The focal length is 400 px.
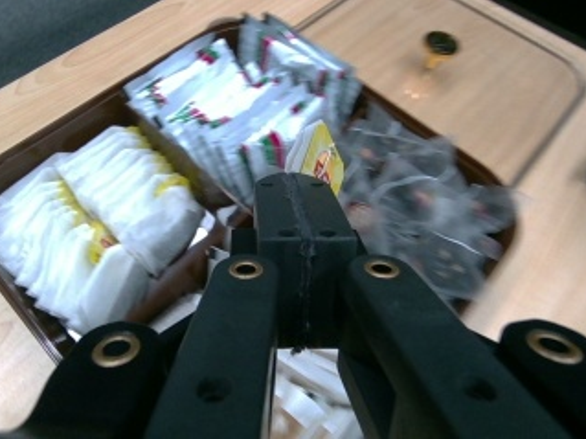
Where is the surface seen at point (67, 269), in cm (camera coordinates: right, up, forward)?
(-13.1, -2.9, 22.0)

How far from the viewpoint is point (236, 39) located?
309 millimetres

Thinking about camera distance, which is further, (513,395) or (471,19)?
(471,19)

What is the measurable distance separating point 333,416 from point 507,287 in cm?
17.5

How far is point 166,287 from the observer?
0.215 m

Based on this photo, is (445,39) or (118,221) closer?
(118,221)

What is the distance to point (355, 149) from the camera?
26.4 cm

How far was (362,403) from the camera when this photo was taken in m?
0.075

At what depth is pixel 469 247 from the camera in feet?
0.749

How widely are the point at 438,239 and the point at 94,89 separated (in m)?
0.302

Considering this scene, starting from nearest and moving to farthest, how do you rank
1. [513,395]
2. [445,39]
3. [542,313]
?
1. [513,395]
2. [542,313]
3. [445,39]

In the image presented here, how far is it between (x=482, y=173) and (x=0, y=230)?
29.6 centimetres

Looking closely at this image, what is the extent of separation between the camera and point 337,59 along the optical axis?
10.79 inches

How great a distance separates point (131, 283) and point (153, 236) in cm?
3.2

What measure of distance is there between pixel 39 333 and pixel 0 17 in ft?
5.091

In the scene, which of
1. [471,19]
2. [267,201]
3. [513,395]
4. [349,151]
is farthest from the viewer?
[471,19]

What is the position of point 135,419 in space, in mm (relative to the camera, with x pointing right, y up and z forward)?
(-20, -26, 50)

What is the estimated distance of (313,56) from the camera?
0.277 m

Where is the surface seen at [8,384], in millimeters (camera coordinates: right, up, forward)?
(-170, -99, 224)

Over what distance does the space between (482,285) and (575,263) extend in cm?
14.0

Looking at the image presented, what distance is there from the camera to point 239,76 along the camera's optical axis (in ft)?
0.929

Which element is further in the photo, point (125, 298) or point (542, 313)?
point (542, 313)

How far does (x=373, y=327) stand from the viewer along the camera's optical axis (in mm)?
69
